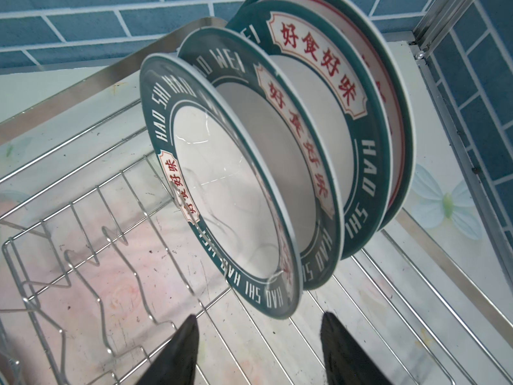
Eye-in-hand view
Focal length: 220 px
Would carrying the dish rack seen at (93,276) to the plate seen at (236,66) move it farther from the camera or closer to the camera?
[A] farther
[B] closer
B
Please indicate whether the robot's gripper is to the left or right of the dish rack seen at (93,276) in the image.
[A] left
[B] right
B
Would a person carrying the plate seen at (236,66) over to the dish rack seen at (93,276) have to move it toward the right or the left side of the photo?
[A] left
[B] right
A
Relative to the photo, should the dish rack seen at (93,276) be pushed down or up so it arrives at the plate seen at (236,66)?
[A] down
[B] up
B
